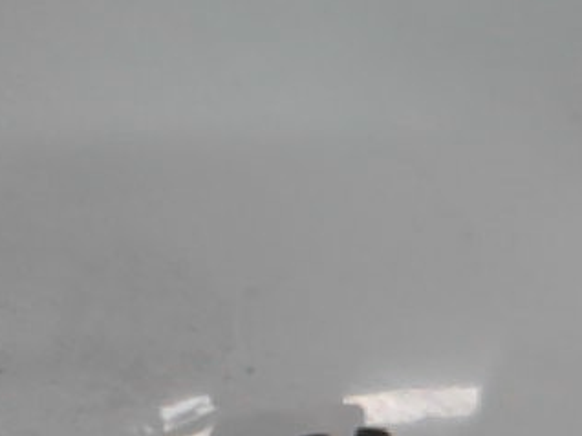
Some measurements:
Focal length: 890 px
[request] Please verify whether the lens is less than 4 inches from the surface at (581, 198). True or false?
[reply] false
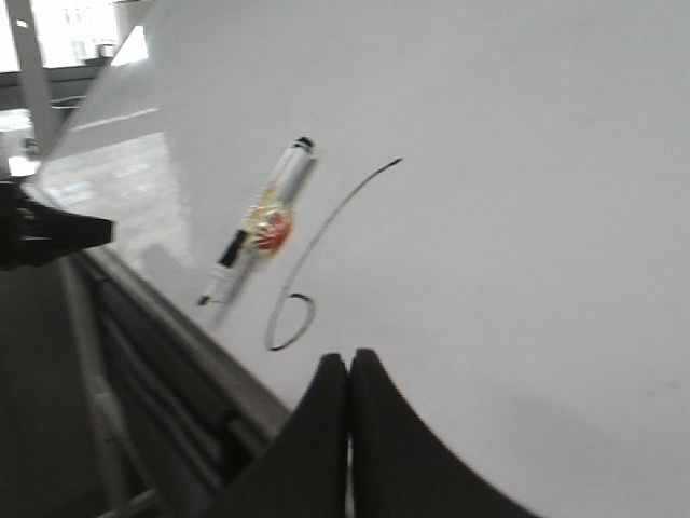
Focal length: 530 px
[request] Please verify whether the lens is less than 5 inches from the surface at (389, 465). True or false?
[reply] true
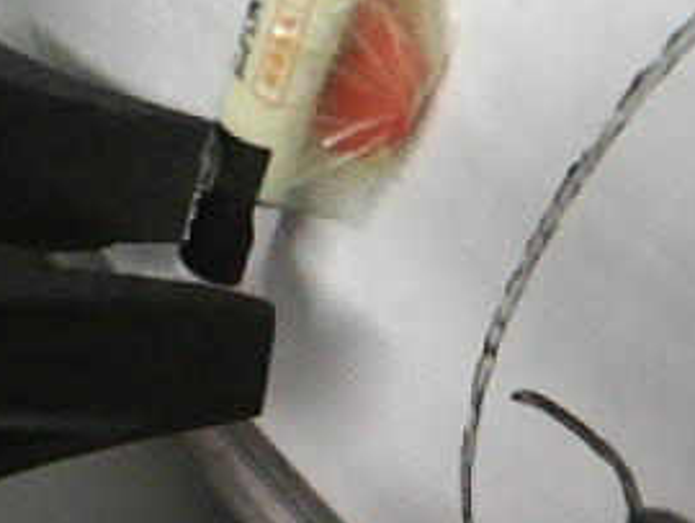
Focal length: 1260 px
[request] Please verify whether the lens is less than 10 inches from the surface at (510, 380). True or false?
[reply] true
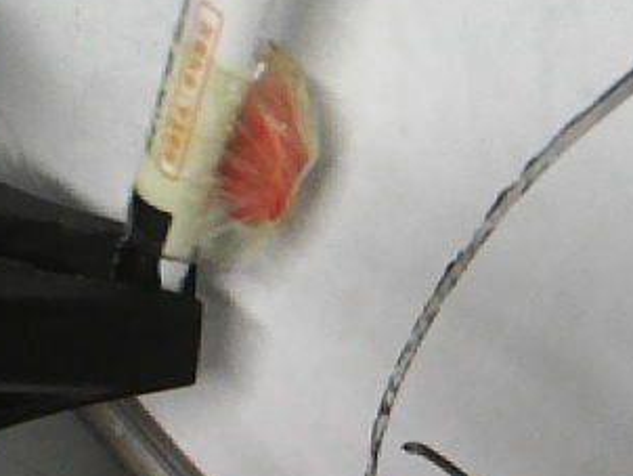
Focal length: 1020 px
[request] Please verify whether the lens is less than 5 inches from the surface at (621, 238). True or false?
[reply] false
